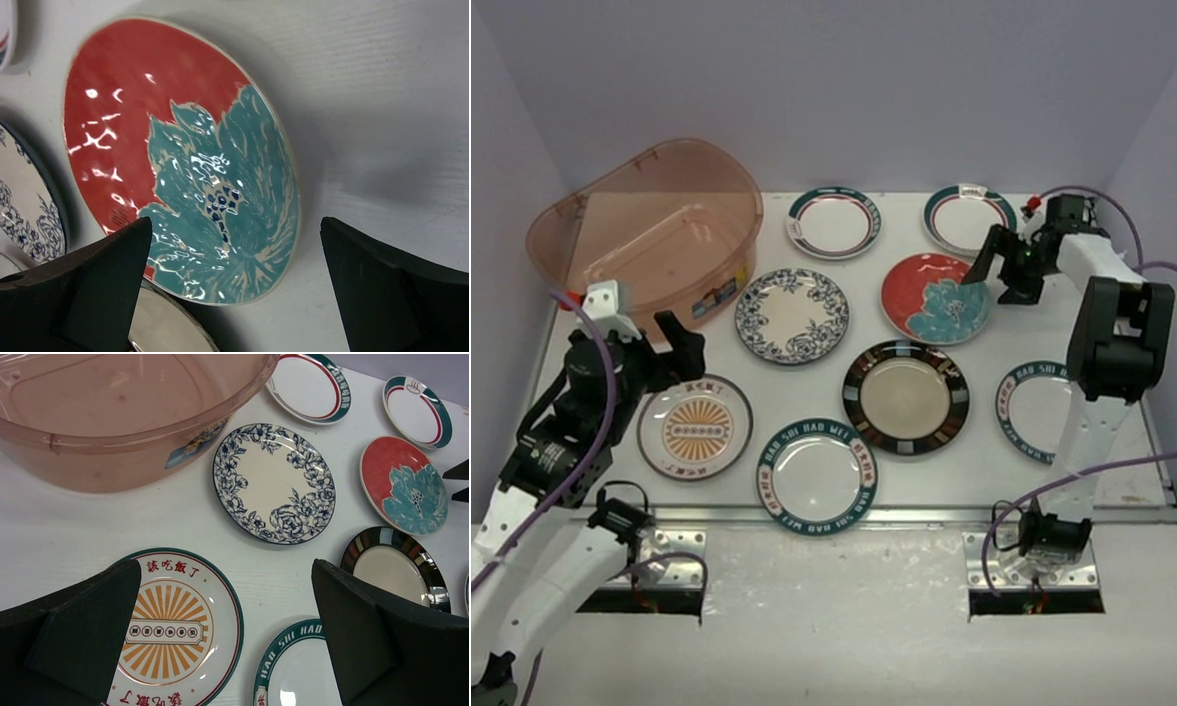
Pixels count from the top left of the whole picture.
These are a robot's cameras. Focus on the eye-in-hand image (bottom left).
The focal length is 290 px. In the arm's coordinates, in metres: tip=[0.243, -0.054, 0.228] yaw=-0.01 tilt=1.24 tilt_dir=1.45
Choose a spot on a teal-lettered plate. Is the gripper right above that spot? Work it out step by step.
Teal-lettered plate: pixel (307, 669)
Where the gripper would land: (176, 605)
Gap right in the image ≈ 0.184 m
Gap up in the image ≈ -0.083 m
Image right, in the arm's axes = (cos(yaw), sin(yaw)) = (cos(-0.01), sin(-0.01)) = (1.000, -0.010)
Image up, in the arm's axes = (-sin(yaw), cos(yaw)) = (0.010, 1.000)
Move = gap right × image right + gap up × image up = 0.184 × (1.000, -0.010) + (-0.083) × (0.010, 1.000) = (0.183, -0.085) m
Target = tip + move = (0.243, -0.054) + (0.183, -0.085) = (0.426, -0.139) m
Length of the move = √(0.183² + (-0.085)²) = 0.202 m
Lined up (within 0.02 m)? 0.202 ≥ 0.02, so no
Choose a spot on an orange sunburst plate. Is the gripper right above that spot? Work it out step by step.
Orange sunburst plate: pixel (165, 629)
Where the gripper would land: (176, 605)
Gap right in the image ≈ -0.013 m
Gap up in the image ≈ -0.029 m
Image right, in the arm's axes = (cos(yaw), sin(yaw)) = (cos(-0.01), sin(-0.01)) = (1.000, -0.010)
Image up, in the arm's axes = (-sin(yaw), cos(yaw)) = (0.010, 1.000)
Move = gap right × image right + gap up × image up = -0.013 × (1.000, -0.010) + (-0.029) × (0.010, 1.000) = (-0.013, -0.029) m
Target = tip + move = (0.243, -0.054) + (-0.013, -0.029) = (0.230, -0.083) m
Length of the move = √((-0.013)² + (-0.029)²) = 0.032 m
Lined up (within 0.02 m)? 0.032 ≥ 0.02, so no
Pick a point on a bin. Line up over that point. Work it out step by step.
Bin: pixel (109, 420)
Where the gripper would land: (176, 605)
Gap right in the image ≈ -0.116 m
Gap up in the image ≈ 0.266 m
Image right, in the arm's axes = (cos(yaw), sin(yaw)) = (cos(-0.01), sin(-0.01)) = (1.000, -0.010)
Image up, in the arm's axes = (-sin(yaw), cos(yaw)) = (0.010, 1.000)
Move = gap right × image right + gap up × image up = -0.116 × (1.000, -0.010) + 0.266 × (0.010, 1.000) = (-0.113, 0.267) m
Target = tip + move = (0.243, -0.054) + (-0.113, 0.267) = (0.130, 0.213) m
Length of the move = √((-0.113)² + 0.267²) = 0.290 m
Lined up before moving (within 0.02 m)? 0.290 ≥ 0.02, so no
